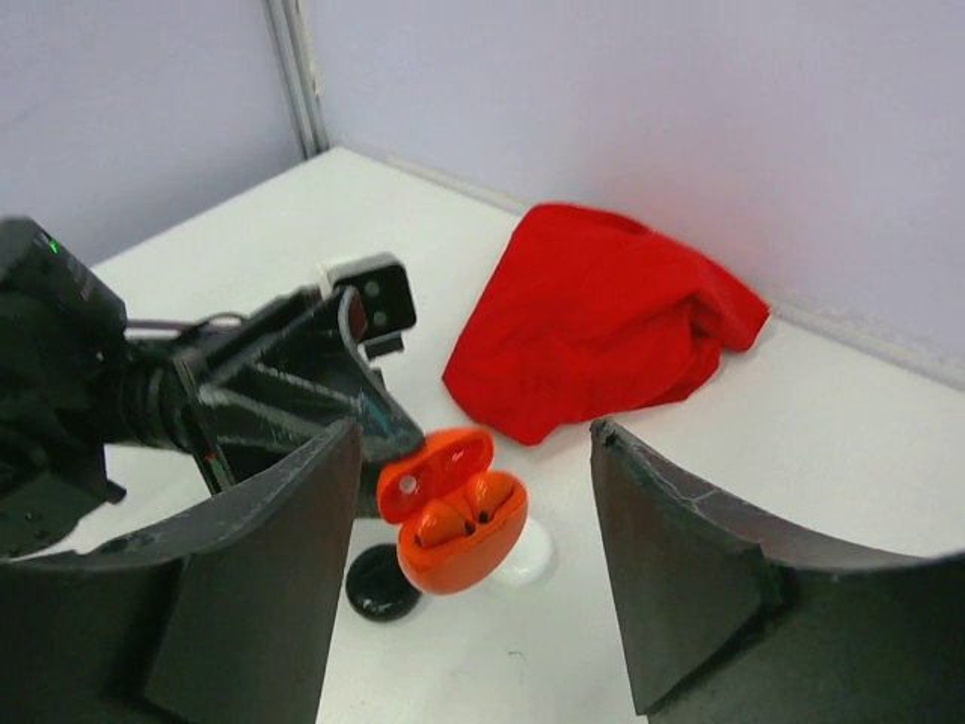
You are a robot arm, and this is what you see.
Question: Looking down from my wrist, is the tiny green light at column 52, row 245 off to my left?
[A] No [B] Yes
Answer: B

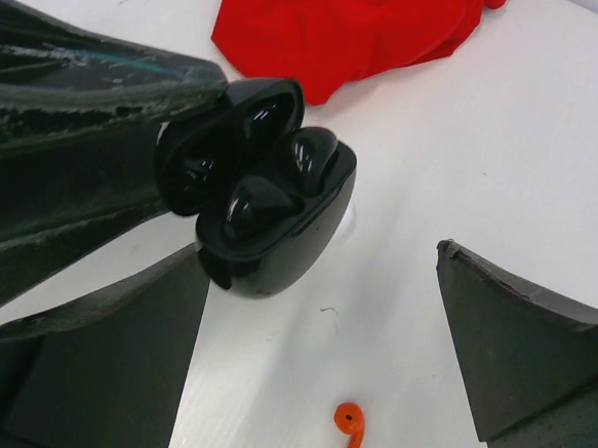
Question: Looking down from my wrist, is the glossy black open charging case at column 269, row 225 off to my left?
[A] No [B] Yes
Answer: B

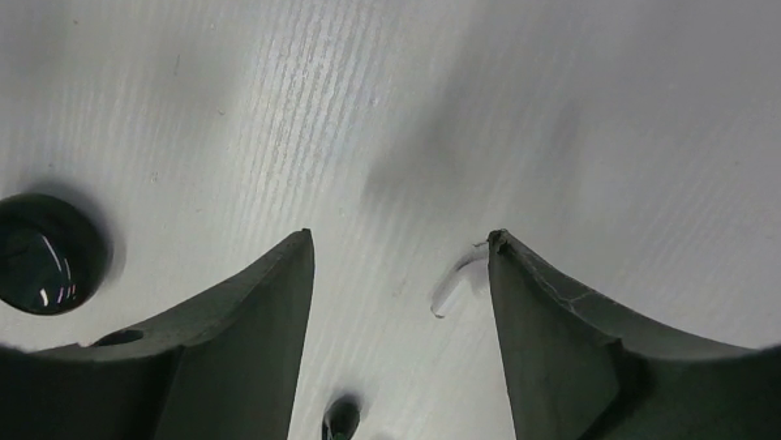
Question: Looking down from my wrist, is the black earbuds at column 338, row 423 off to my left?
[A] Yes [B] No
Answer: A

